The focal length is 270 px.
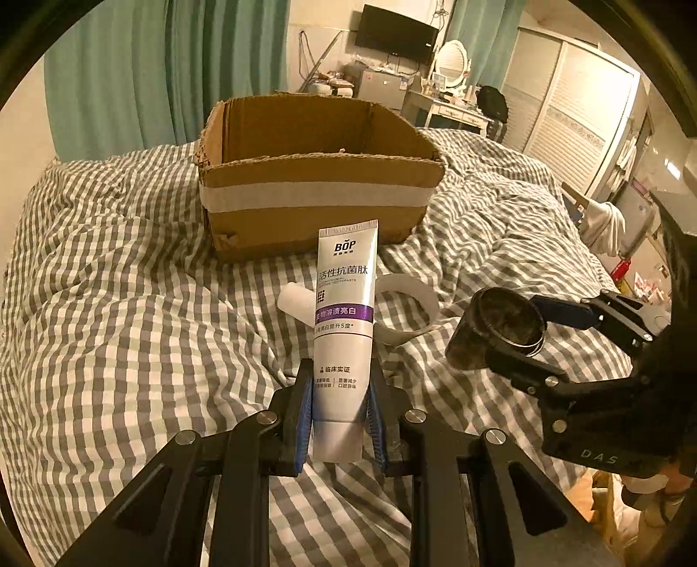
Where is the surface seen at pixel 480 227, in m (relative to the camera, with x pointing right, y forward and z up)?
(0.235, 0.387, 0.117)

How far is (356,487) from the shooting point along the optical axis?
0.162 metres

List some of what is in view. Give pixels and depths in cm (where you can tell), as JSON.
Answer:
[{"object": "roll", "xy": [409, 309], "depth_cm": 30.5}, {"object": "white toothpaste tube", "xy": [343, 322], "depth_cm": 10.7}, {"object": "bottle", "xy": [296, 300], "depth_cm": 26.0}, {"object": "open cardboard box", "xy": [317, 187], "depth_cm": 24.4}, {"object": "cup", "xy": [500, 327]}]

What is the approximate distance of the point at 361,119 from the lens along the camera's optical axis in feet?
1.288

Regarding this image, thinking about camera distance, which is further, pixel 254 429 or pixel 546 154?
pixel 546 154

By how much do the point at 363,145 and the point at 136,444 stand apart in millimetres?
521

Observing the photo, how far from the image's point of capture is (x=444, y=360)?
0.763 feet

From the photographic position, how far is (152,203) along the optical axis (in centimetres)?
33.7

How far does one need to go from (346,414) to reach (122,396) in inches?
5.98

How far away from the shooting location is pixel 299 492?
13.6 centimetres

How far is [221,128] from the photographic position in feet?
1.037

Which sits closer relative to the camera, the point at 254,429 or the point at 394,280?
the point at 254,429

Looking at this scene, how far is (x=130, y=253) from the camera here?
21.7 cm

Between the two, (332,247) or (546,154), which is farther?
(546,154)

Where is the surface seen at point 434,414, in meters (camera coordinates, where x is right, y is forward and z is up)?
(0.080, 0.196, -0.095)

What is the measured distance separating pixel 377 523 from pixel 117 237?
0.372 metres

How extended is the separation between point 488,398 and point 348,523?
154 millimetres

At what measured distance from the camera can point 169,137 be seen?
4.661 feet
